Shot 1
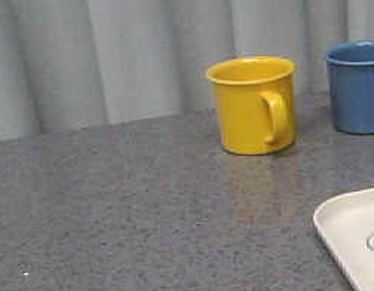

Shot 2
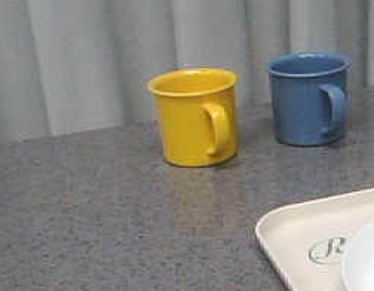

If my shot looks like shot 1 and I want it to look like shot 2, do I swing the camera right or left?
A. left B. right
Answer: B. right
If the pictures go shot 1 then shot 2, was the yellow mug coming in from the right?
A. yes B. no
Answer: A. yes
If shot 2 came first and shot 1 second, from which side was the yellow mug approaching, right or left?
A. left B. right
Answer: A. left
